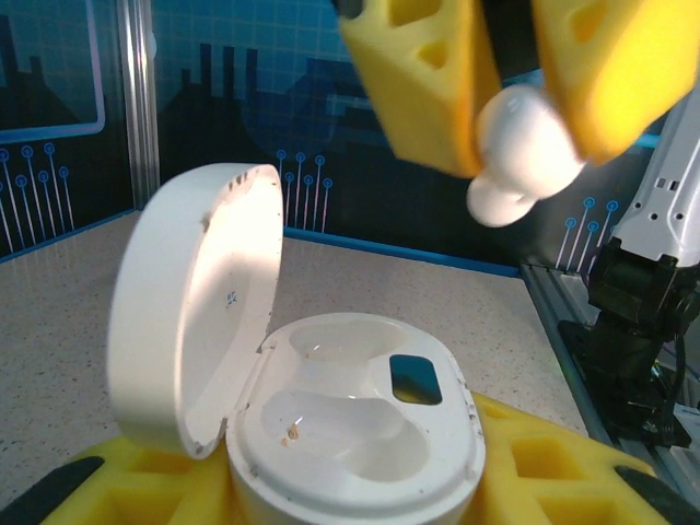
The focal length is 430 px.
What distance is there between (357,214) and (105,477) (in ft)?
2.42

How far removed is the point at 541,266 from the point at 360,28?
0.75 m

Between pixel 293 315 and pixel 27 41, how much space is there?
20.64 inches

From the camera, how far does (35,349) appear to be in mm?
400

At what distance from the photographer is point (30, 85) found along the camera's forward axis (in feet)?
1.93

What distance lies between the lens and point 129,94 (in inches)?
29.81

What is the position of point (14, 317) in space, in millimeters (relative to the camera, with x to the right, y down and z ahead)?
(-353, 59, 444)

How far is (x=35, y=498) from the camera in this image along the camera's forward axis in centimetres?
5.9

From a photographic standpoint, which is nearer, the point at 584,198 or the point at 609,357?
the point at 609,357

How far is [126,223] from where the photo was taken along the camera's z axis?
2.390ft

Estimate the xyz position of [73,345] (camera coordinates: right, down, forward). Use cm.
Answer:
(-27.1, 8.2, 41.3)

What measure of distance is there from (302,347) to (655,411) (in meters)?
0.45

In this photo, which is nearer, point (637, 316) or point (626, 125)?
point (626, 125)

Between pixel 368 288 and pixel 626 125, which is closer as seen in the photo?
pixel 626 125

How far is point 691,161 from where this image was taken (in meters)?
0.35

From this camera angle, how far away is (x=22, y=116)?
1.917 ft

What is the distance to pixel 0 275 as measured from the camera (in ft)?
1.71
